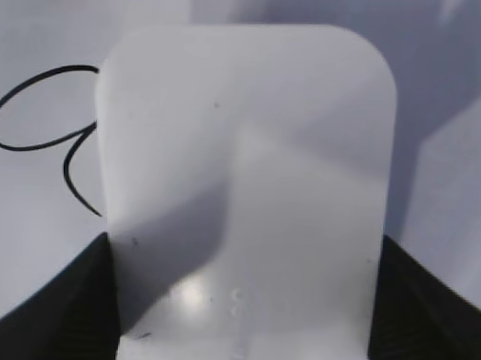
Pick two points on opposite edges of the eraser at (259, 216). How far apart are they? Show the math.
True size ≈ 6.3 cm
Edge pixels: (106, 216), (383, 216)
Size in the image = 383 − 106 = 277 px
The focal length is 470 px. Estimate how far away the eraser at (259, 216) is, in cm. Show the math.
Distance from the camera = focal length × true size ÷ size in the image = 470 × 6.3 ÷ 277 = 10.7 cm
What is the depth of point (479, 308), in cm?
19.4
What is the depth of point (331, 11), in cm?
14.7
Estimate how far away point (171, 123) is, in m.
0.10
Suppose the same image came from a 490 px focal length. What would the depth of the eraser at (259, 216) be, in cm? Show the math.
Distance from the camera = focal length × true size ÷ size in the image = 490 × 6.3 ÷ 277 = 11.1 cm
